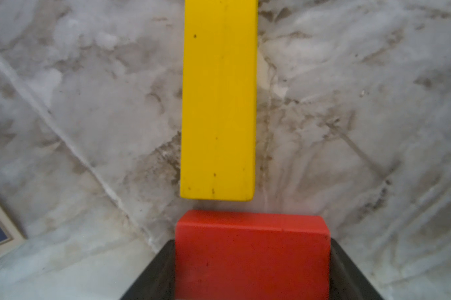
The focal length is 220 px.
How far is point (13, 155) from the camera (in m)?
0.113
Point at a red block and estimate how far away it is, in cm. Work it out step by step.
Pixel: (250, 259)
Edge pixels: (176, 257), (329, 264)
Apparent span = sqrt((329 - 176)^2 + (264 - 257)^2) = 153 px
Actual span: about 5.8 cm
Distance = focal length * actual span / apparent span = 220 * 5.8 / 153 = 8.3 cm
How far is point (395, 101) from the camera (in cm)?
9.7
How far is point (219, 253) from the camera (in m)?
0.085
